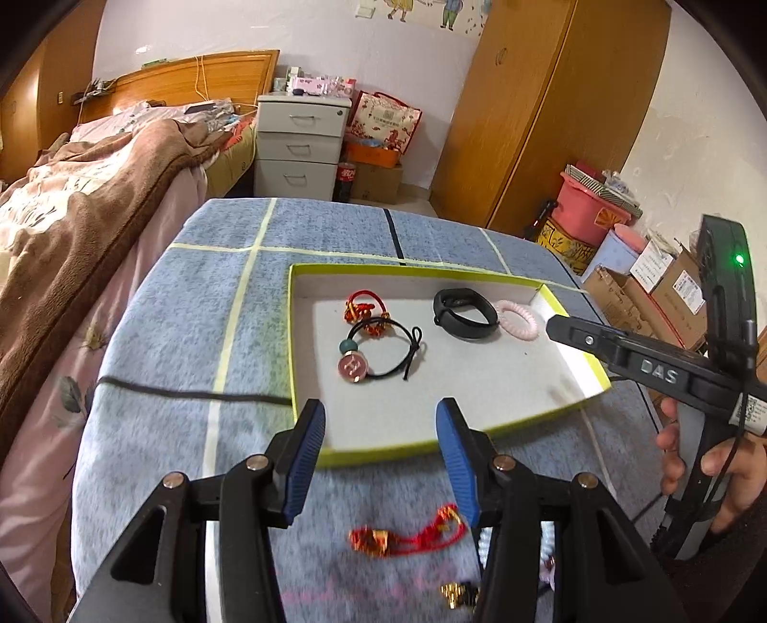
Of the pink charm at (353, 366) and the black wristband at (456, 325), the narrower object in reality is the pink charm.
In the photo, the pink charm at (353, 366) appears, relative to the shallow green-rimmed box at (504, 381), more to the left.
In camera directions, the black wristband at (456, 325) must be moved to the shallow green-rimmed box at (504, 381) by 1.6 inches to the right, 1.9 inches down and 0.5 inches back.
